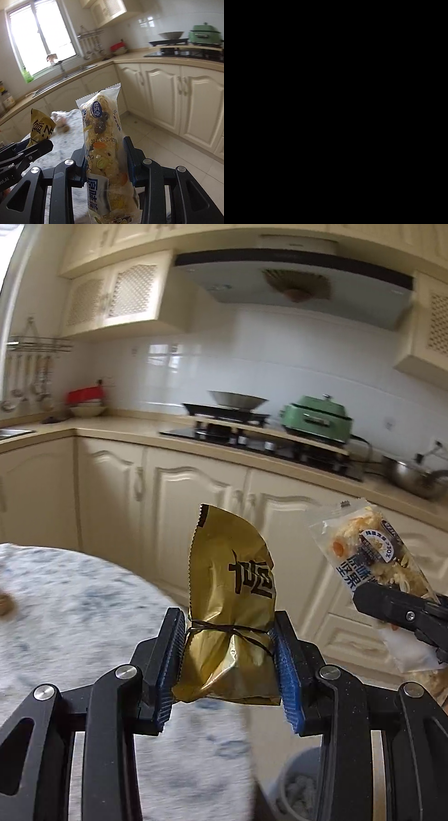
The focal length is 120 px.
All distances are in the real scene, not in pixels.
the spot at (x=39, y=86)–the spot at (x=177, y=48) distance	157.6 cm
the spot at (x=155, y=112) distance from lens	107.7 cm
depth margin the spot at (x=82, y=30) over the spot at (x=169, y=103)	47.9 cm
